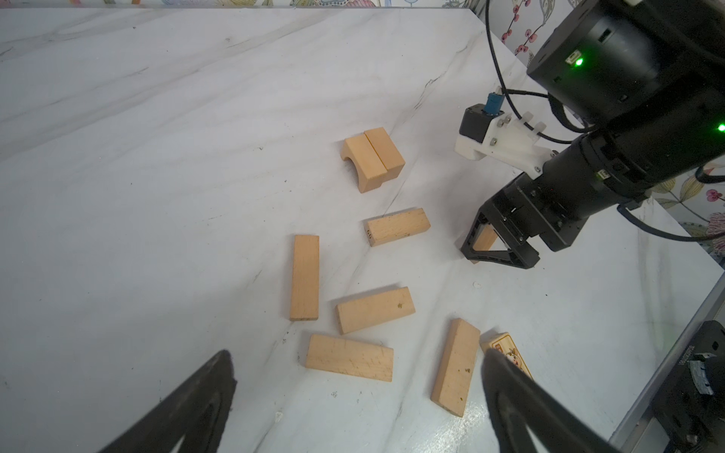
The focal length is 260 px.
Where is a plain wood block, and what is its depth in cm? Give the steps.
Location: (361, 313)
Edge pixels: (339, 319), (411, 299)
Apparent size = sqrt((411 - 339)^2 + (319 - 299)^2) = 75 px
Physical size ≈ 7.5 cm
Distance = focal length * physical size / apparent size = 260 * 7.5 / 75 = 26.0 cm
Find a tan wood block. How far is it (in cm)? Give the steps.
Location: (358, 151)
Edge pixels: (349, 138), (377, 187)
Apparent size = sqrt((377 - 349)^2 + (187 - 138)^2) = 56 px
Physical size ≈ 6.5 cm
Distance = focal length * physical size / apparent size = 260 * 6.5 / 56 = 30.2 cm
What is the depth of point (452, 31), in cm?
57.2
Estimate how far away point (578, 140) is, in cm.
20.6
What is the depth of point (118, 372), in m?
0.191
